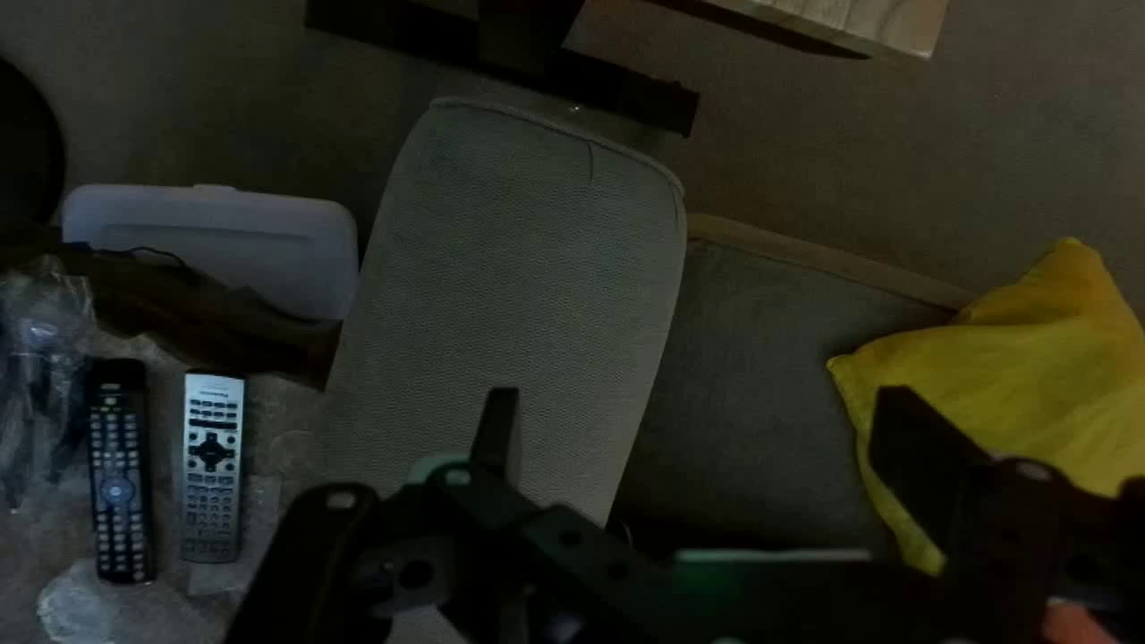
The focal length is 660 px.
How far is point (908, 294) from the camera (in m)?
0.82
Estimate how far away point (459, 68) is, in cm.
108.3
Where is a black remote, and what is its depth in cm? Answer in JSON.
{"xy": [120, 475], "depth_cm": 59.1}
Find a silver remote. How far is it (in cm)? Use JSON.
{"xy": [213, 466], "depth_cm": 60.5}
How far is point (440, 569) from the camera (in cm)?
11.6
